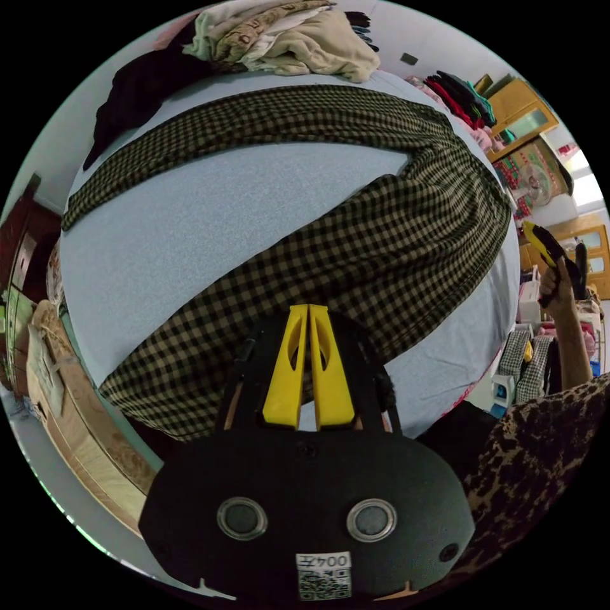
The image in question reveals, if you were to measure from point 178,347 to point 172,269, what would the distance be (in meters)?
0.09

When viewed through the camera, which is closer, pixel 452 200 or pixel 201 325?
pixel 201 325

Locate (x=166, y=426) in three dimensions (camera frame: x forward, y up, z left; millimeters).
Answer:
(150, -143, 172)

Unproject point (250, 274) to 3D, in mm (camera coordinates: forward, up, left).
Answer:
(164, 34, 54)

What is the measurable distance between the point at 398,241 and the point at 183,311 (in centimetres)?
25.4

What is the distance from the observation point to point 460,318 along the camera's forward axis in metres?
0.21

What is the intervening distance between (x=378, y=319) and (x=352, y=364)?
0.12m

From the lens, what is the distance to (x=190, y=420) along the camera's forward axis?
0.15m

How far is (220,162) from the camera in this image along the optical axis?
170 millimetres

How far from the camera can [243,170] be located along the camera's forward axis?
17.5 centimetres

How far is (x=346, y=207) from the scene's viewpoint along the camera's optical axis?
0.584ft

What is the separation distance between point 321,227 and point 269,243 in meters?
0.06

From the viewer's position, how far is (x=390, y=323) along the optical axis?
19.0 cm

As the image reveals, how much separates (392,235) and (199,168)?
26.6 cm

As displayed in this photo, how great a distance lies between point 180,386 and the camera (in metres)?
0.15

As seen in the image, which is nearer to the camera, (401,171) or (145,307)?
(145,307)

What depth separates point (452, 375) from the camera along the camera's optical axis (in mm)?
211

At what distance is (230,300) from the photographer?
16.3cm

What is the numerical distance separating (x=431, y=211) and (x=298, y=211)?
20.1 cm

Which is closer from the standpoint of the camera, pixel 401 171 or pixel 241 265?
pixel 241 265

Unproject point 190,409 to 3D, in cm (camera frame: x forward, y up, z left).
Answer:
(15.6, -11.0, 12.9)
